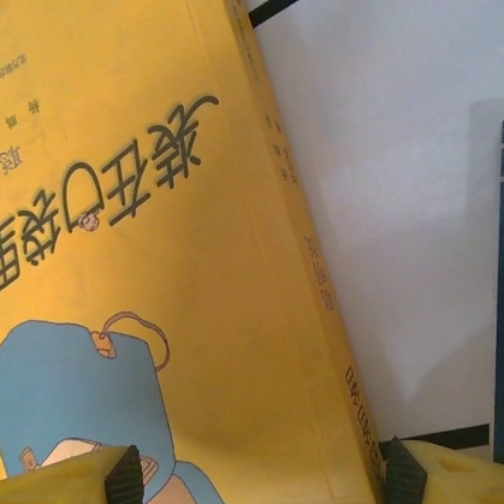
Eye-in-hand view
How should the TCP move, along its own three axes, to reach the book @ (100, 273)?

Left by 3.8 centimetres, up by 2.7 centimetres and forward by 3.3 centimetres.

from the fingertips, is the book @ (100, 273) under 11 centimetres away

Yes.

